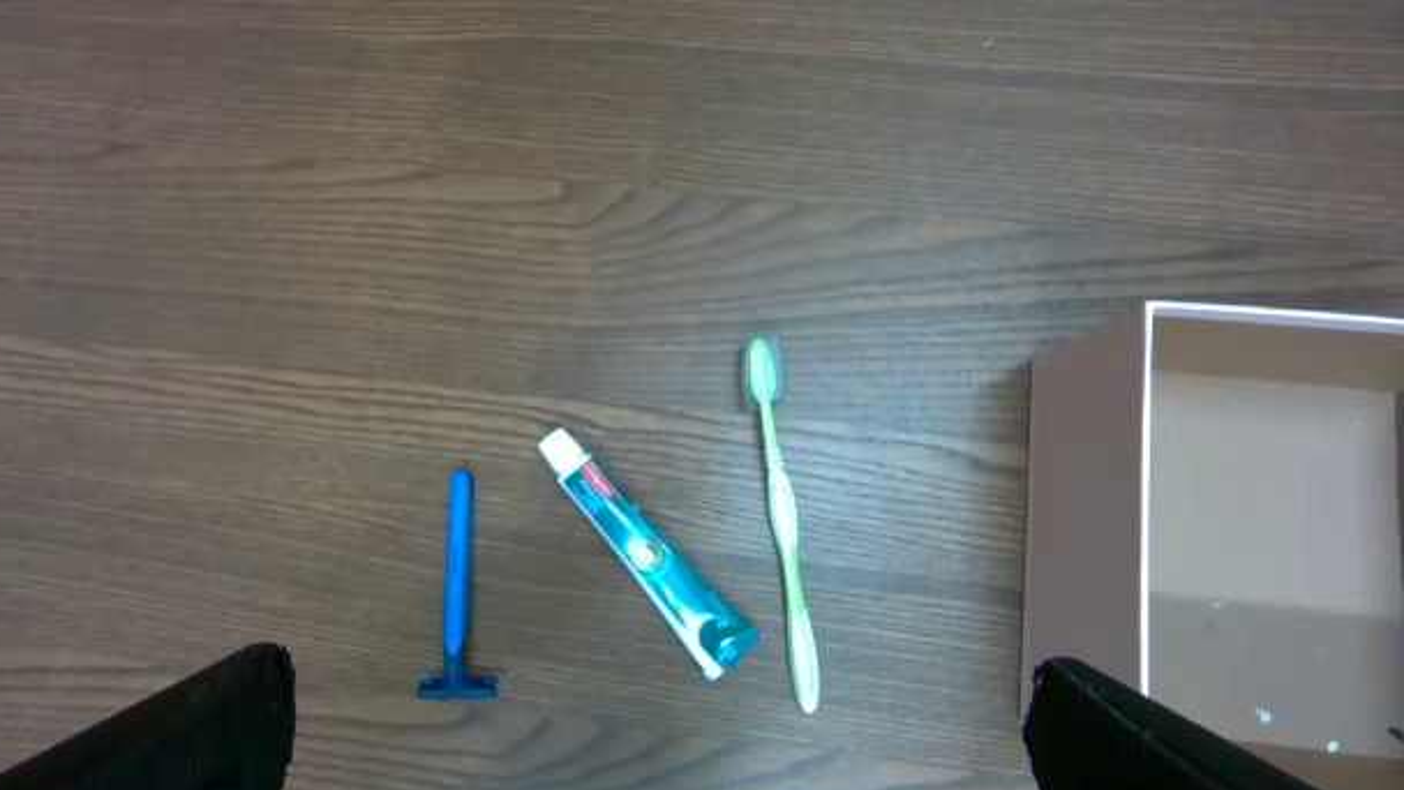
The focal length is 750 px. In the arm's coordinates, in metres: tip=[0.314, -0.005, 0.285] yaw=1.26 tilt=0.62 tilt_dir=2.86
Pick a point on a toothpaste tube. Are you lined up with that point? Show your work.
Toothpaste tube: pixel (714, 631)
Going straight down, the gripper lands at: (678, 578)
Error right in the picture: about 0.018 m
Error up in the picture: about -0.026 m
Picture right, in the arm's axes = (cos(yaw), sin(yaw)) = (cos(1.26), sin(1.26)) = (0.306, 0.952)
Picture up, in the arm's axes = (-sin(yaw), cos(yaw)) = (-0.952, 0.306)
Move = error right * picture right + error up * picture up = 0.018 * (0.306, 0.952) + (-0.026) * (-0.952, 0.306) = (0.030, 0.009) m
New position = tip + move = (0.314, -0.005) + (0.030, 0.009) = (0.344, 0.004) m
Distance to move = sqrt(0.030^2 + 0.009^2) = 0.031 m
Lined up (within 0.02 m)? 0.031 >= 0.02, so no
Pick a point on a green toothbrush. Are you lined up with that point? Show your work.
Green toothbrush: pixel (765, 354)
Going straight down, the gripper lands at: (678, 578)
Error right in the picture: about 0.044 m
Error up in the picture: about 0.112 m
Picture right, in the arm's axes = (cos(yaw), sin(yaw)) = (cos(1.26), sin(1.26)) = (0.306, 0.952)
Picture up, in the arm's axes = (-sin(yaw), cos(yaw)) = (-0.952, 0.306)
Move = error right * picture right + error up * picture up = 0.044 * (0.306, 0.952) + 0.112 * (-0.952, 0.306) = (-0.093, 0.076) m
New position = tip + move = (0.314, -0.005) + (-0.093, 0.076) = (0.221, 0.071) m
Distance to move = sqrt((-0.093)^2 + 0.076^2) = 0.120 m
Lined up (within 0.02 m)? 0.120 >= 0.02, so no
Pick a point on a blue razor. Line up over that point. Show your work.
Blue razor: pixel (451, 684)
Going straight down, the gripper lands at: (678, 578)
Error right in the picture: about -0.111 m
Error up in the picture: about -0.053 m
Picture right, in the arm's axes = (cos(yaw), sin(yaw)) = (cos(1.26), sin(1.26)) = (0.306, 0.952)
Picture up, in the arm's axes = (-sin(yaw), cos(yaw)) = (-0.952, 0.306)
Move = error right * picture right + error up * picture up = -0.111 * (0.306, 0.952) + (-0.053) * (-0.952, 0.306) = (0.016, -0.122) m
New position = tip + move = (0.314, -0.005) + (0.016, -0.122) = (0.330, -0.127) m
Distance to move = sqrt(0.016^2 + (-0.122)^2) = 0.123 m
Already lined up (within 0.02 m)? 0.123 >= 0.02, so no
